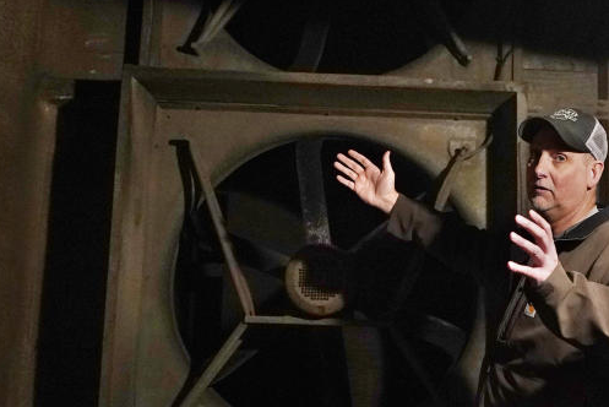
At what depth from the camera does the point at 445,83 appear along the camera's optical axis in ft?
9.19

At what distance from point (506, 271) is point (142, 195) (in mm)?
1511

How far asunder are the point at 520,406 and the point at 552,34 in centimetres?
188

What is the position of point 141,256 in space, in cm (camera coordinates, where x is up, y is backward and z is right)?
(-22, -301, -67)

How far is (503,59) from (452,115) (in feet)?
1.29

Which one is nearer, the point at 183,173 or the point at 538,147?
the point at 538,147

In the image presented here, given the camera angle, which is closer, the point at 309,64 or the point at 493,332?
the point at 493,332

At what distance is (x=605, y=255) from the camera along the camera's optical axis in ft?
6.67

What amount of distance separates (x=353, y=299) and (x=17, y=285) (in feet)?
4.55

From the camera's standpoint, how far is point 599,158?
2.32 meters

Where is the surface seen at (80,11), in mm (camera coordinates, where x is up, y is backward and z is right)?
(855, -3277, -994)

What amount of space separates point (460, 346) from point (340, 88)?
4.19 ft

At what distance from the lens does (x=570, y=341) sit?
5.61ft

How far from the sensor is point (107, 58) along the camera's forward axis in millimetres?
3247

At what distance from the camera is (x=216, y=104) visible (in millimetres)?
3054

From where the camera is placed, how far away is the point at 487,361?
91.5 inches

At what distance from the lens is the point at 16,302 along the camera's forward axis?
302 cm

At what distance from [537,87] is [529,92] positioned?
0.05 metres

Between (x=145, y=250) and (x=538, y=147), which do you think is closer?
(x=538, y=147)

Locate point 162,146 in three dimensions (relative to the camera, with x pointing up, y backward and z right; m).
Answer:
(0.24, -3.07, -0.60)

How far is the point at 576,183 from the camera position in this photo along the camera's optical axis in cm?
226
